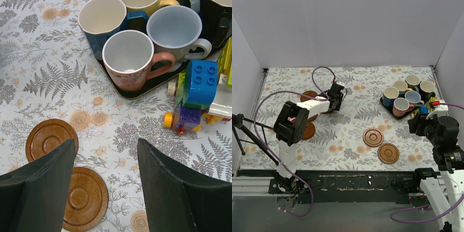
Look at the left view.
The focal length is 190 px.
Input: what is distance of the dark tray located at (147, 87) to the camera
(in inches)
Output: 14.4
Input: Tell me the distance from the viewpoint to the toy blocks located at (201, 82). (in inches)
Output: 9.8
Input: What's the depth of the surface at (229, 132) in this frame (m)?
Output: 0.344
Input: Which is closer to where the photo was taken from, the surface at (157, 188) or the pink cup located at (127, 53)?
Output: surface at (157, 188)
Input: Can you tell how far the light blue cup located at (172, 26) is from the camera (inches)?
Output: 13.1
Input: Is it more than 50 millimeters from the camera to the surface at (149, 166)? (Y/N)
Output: Y
